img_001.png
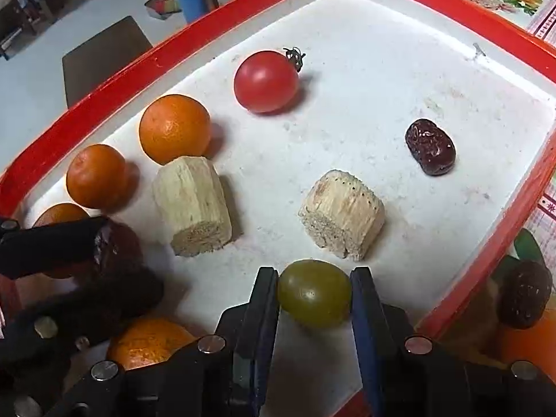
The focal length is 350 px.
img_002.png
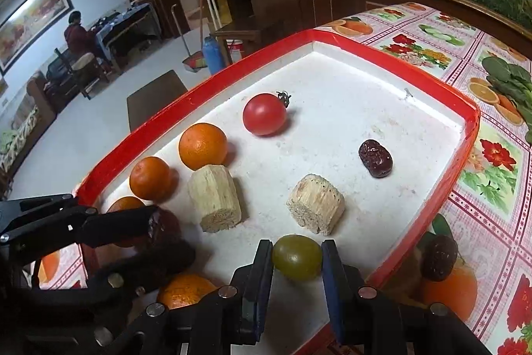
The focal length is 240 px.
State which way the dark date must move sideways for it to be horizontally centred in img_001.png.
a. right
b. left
b. left
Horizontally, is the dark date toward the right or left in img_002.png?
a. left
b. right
b. right
